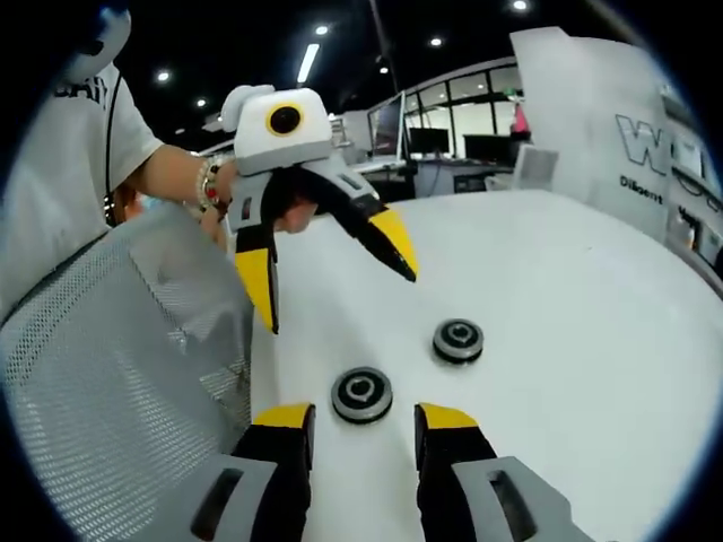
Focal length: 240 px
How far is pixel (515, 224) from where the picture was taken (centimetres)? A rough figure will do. Looks like 44 cm.
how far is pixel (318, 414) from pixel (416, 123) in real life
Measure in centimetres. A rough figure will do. About 492 cm.
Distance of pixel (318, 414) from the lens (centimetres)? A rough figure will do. 15 cm.
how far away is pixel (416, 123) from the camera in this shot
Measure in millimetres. I'd estimate 3719 mm.
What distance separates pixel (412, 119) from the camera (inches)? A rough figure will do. About 147 in from the camera.
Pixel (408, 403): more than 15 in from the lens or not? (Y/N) N.
